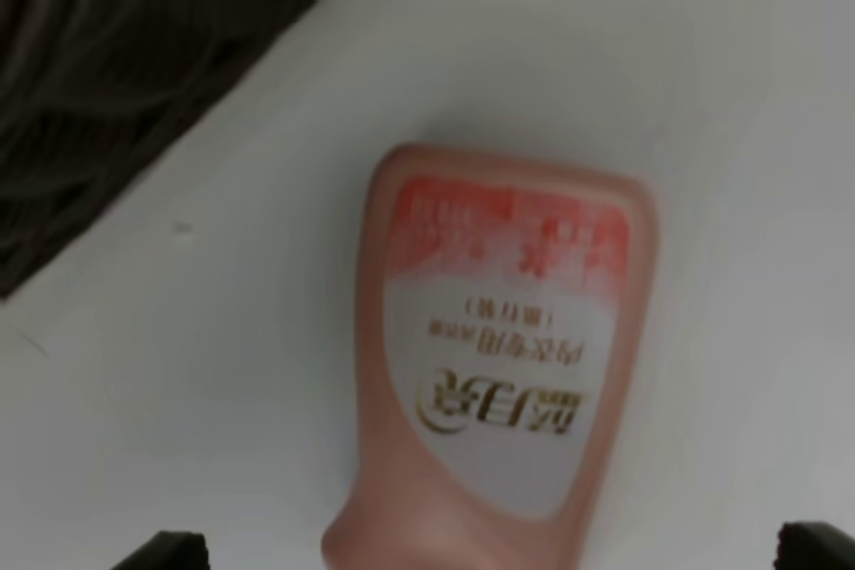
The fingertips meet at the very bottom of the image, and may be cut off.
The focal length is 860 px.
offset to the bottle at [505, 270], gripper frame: 0.4 centimeters to the right, then 3.1 centimeters up, then 3.8 centimeters forward
